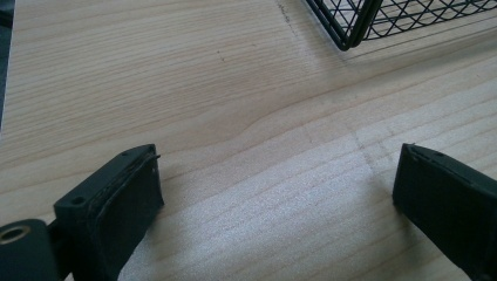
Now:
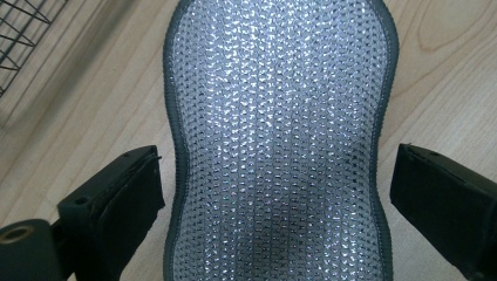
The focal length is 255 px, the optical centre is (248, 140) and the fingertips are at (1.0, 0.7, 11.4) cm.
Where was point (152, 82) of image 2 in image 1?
out of view
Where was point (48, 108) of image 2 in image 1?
[396, 69]
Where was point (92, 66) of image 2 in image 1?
[454, 63]
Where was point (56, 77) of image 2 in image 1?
[415, 55]
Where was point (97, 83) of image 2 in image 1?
[455, 77]
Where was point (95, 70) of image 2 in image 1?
[456, 67]
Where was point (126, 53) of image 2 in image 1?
[494, 70]
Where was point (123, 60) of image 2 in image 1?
[490, 73]
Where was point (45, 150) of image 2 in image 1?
[375, 96]
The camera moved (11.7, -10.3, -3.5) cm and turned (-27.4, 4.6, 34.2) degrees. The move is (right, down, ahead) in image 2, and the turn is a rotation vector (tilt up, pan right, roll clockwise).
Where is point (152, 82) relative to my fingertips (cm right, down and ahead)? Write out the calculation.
Same point in image 1: out of view, so can't triangulate
Estimated depth ≈ 12.3 cm
Right of the camera = (x − centre x) × depth / focal length = (152 − 248) × 12.3 / 255 = -4.6 cm
Down from the camera = (y − centre y) × depth / focal length = (82 − 140) × 12.3 / 255 = -2.8 cm
Offset = (right, down, depth) − fingertips = (-4.6, -2.8, 12.3) − (1.0, 0.7, 11.4) = (-5.6, -3.5, 0.9) cm
Would the fingertips close on that exact spot? no
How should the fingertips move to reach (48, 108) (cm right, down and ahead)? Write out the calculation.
Same point in image 1: (396, 69)
Lens distortion: small
With the camera's turn undone = (396, 69) rotated by (27.4, -4.6, -34.2) degrees = (293, -189)
Shift in y = -189 − 108 = -297 px
Pixels from centre = -189 − 140 = -329 px
Depth = (focal length × move down − pixels from centre × move ahead) / shift = (255 × (-10.3) − (-329) × (-3.5)) / (-297) = (-2626.5 − 1151.5) / (-297) = -3778 / (-297) = 12.7 cm
Right of the camera = (x − centre x) × depth / focal length = (48 − 248) × 12.7 / 255 = -10.0 cm
Down from the camera = (y − centre y) × depth / focal length = (108 − 140) × 12.7 / 255 = -1.6 cm
Offset = (right, down, depth) − fingertips = (-10.0, -1.6, 12.7) − (1.0, 0.7, 11.4) = (-11.0, -2.3, 1.3) cm
Would the fingertips close on that exact spot? no
